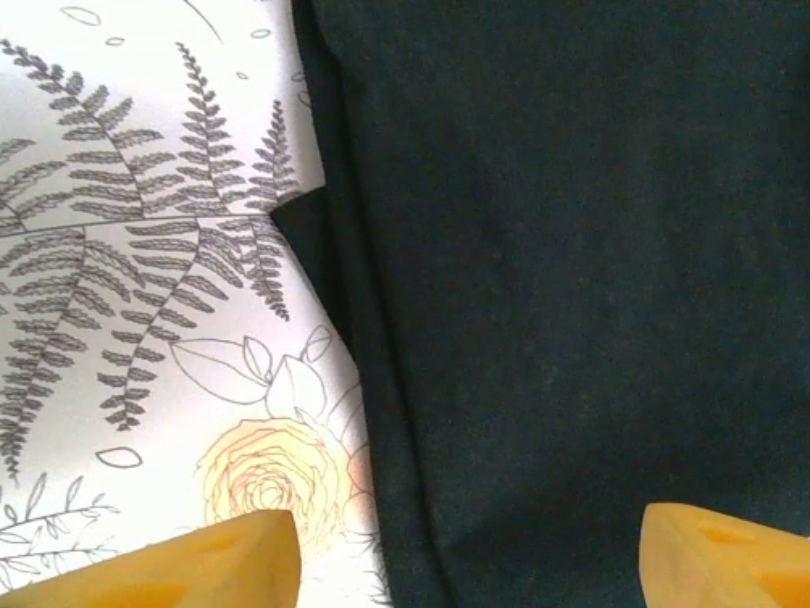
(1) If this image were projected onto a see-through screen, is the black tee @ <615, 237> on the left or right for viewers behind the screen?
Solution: Left.
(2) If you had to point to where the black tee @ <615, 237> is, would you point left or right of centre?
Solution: Right.
